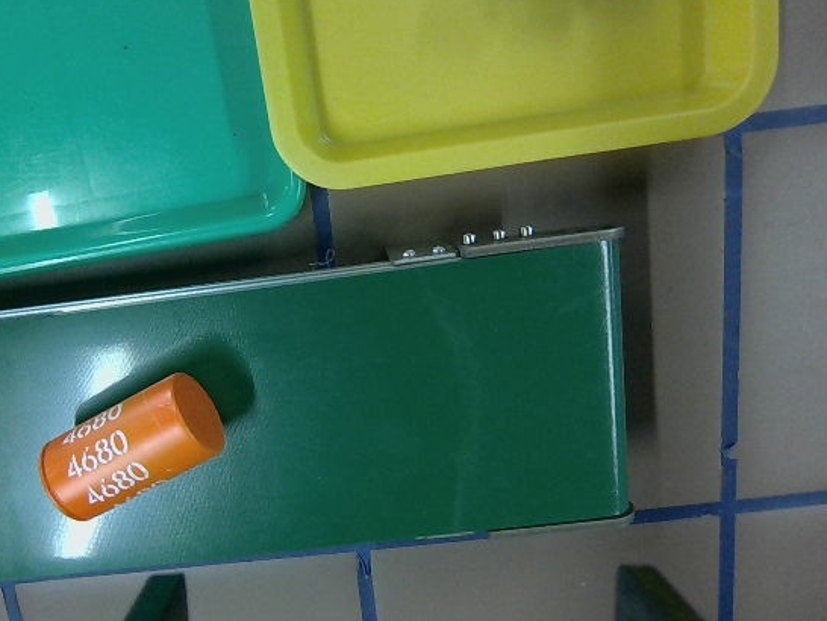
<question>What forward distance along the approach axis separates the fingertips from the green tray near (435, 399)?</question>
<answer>Still 0.207 m.</answer>
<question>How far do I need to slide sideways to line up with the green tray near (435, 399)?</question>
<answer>About 0.034 m to the right.</answer>
